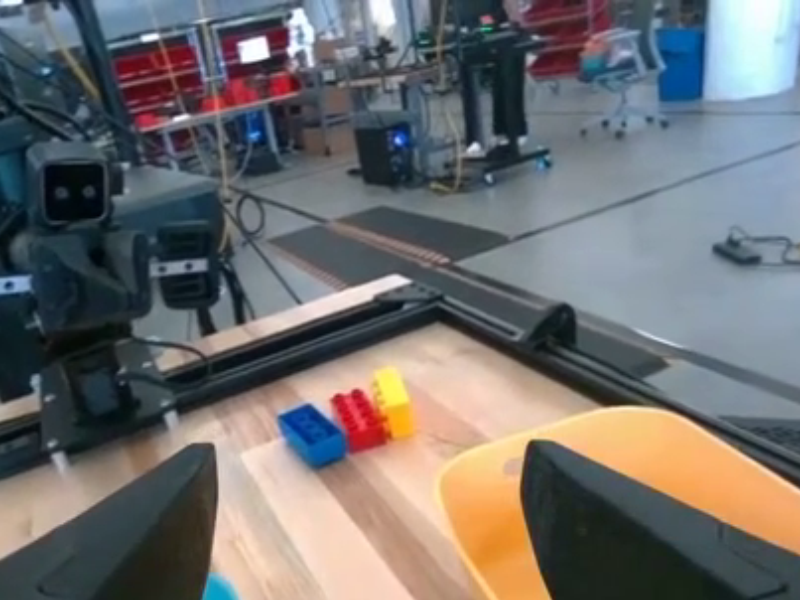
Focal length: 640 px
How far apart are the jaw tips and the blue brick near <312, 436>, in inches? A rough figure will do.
16in in a straight line.
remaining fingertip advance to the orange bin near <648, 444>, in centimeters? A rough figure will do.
I'd say 22cm.
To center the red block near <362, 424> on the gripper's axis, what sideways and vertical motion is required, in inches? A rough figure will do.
It's 1in to the right and 7in down in the gripper's frame.
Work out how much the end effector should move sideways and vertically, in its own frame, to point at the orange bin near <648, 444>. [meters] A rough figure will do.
Shift 0.18m to the right and 0.12m down.
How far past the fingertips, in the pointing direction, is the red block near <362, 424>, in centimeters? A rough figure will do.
About 37cm, forward only.
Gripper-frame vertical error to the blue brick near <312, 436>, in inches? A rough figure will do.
It's 7in down.
